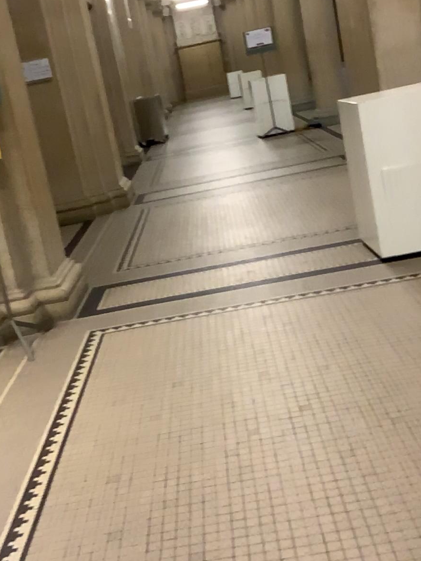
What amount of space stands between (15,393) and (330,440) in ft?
5.56

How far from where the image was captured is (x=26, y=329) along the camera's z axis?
187 inches

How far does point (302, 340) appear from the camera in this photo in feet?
12.5

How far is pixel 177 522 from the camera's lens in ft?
8.23

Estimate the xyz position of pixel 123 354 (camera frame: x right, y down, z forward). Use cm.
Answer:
(-46, 38, 404)

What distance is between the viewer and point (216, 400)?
3302 millimetres

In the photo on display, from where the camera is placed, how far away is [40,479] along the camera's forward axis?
9.58 feet

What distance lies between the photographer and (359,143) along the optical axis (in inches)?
188

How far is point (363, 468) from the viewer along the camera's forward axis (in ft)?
8.56

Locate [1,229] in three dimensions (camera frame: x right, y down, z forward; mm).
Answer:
(-1307, -321, 4735)

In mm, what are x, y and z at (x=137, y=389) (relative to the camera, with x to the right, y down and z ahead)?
(-336, 500, 3560)

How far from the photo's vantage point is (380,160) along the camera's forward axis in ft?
15.2

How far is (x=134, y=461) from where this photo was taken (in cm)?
293
